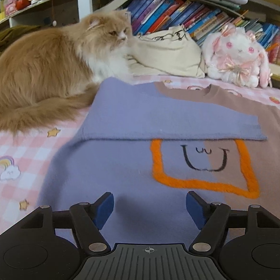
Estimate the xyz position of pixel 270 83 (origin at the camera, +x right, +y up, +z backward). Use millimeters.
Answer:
(406, 188, -429)

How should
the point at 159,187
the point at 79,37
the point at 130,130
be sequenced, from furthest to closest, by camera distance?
the point at 79,37 > the point at 130,130 > the point at 159,187

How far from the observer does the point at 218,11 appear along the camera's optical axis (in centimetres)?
42.3

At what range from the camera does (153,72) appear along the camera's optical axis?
463 millimetres

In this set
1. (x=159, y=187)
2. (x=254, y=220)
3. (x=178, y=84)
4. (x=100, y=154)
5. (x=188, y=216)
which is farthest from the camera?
(x=178, y=84)

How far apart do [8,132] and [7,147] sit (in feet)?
0.18

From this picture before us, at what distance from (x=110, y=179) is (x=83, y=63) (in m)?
0.27

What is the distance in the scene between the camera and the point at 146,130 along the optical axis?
0.26 metres

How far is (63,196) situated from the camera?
0.18 meters

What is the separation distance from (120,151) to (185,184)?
9.5cm

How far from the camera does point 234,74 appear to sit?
41.6 centimetres

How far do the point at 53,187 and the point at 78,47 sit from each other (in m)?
0.29

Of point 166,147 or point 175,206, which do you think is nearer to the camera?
point 175,206

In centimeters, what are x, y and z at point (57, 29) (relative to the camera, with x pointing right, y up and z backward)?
(-19.5, 26.1, -32.7)

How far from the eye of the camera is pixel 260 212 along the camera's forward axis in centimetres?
7.4

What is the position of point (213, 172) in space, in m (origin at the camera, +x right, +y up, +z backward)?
(0.090, -0.038, -0.201)

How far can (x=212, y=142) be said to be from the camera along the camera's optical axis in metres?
0.24

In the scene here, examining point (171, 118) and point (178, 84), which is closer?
point (171, 118)

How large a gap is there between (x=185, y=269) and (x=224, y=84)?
0.48m

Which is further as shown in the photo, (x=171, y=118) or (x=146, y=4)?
(x=146, y=4)

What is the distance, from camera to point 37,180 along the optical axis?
0.21 m

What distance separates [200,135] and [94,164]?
154 mm

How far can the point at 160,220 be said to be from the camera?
15.8 cm
